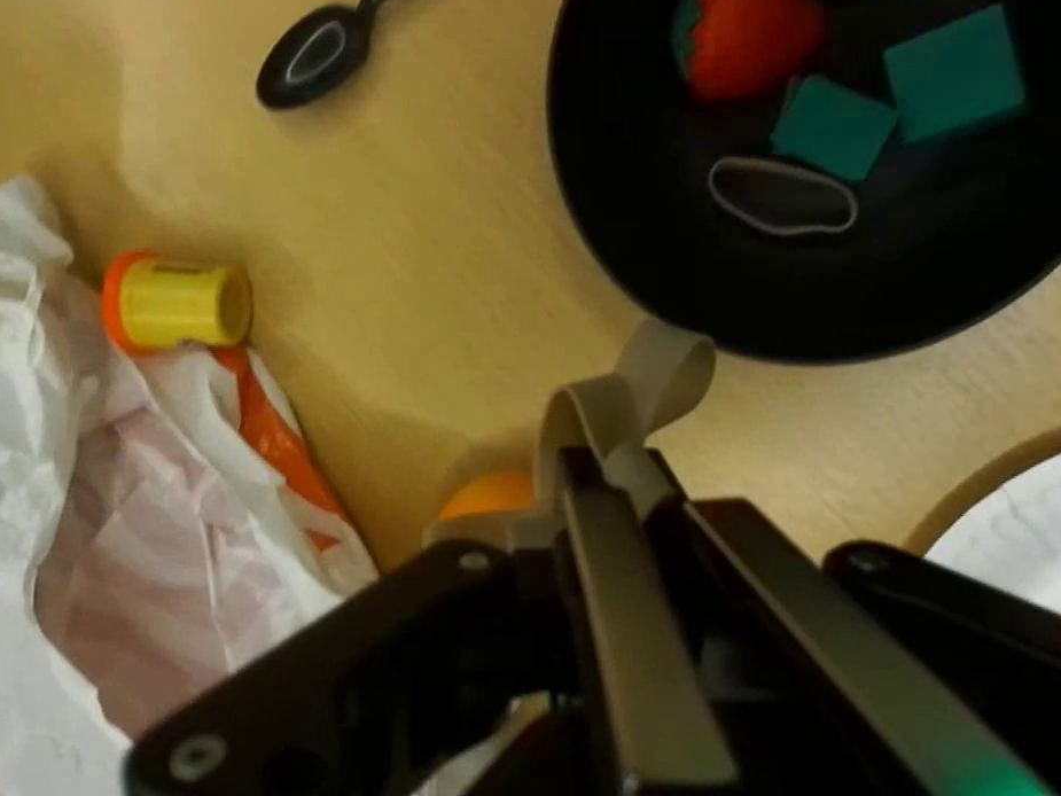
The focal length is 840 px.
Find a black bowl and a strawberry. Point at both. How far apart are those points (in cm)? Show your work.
Black bowl: at (882, 303), depth ≈ 29.1 cm
Strawberry: at (754, 32), depth ≈ 27.8 cm
Difference across the image ≈ 10.1 cm
Depth difference = 29.1 - 27.8 = 1.3 cm
Total distance = sqrt(difference across the image^2 + depth difference^2) = sqrt(10.1^2 + 1.3^2) = 10.2 cm
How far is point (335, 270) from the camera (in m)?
0.405
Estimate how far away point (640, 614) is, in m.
0.099
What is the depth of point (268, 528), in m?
0.369
